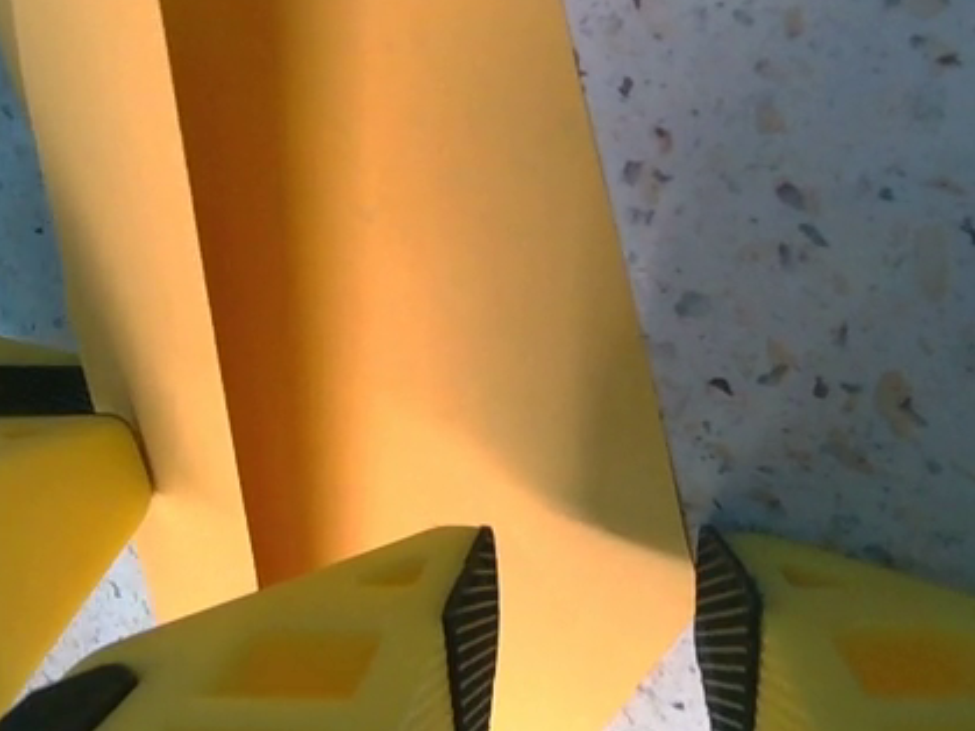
Report the distance the plane at (x=378, y=180) lies ahead of the fingertips along the gripper's heading.
Options: 1.4 centimeters | 2.8 centimeters | 5.4 centimeters | 10.5 centimeters
2.8 centimeters
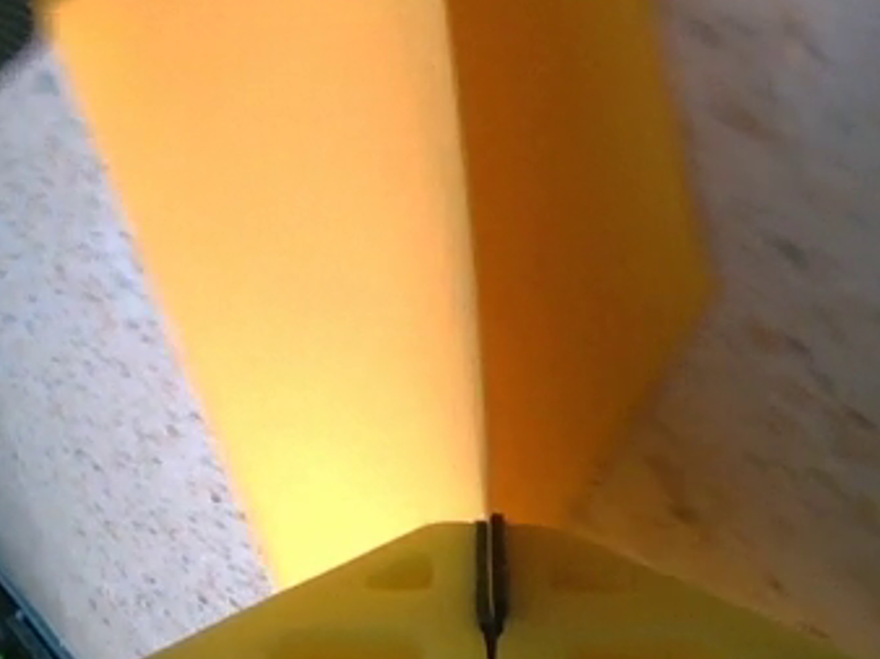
Report the distance the paper at (x=321, y=136) lies ahead of the fingertips along the gripper's heading.
2.9 centimeters
